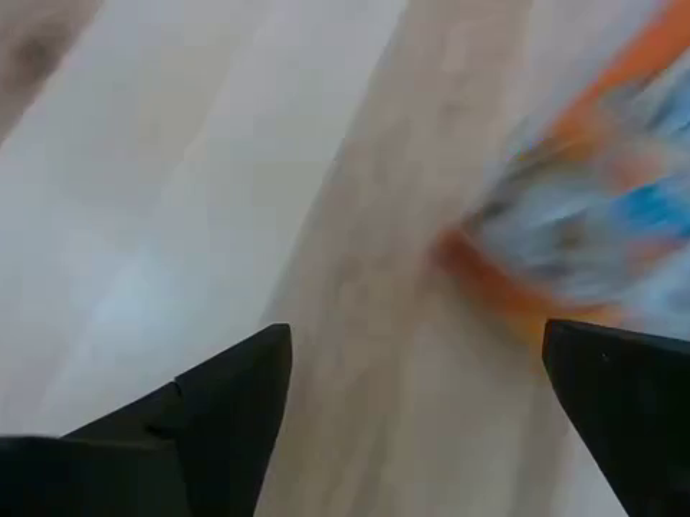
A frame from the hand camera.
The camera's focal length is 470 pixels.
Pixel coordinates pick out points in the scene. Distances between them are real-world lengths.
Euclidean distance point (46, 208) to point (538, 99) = 7.1 inches
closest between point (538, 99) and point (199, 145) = point (199, 145)
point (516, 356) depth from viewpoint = 6.2 inches
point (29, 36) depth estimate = 5.8 inches
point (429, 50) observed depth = 7.2 inches
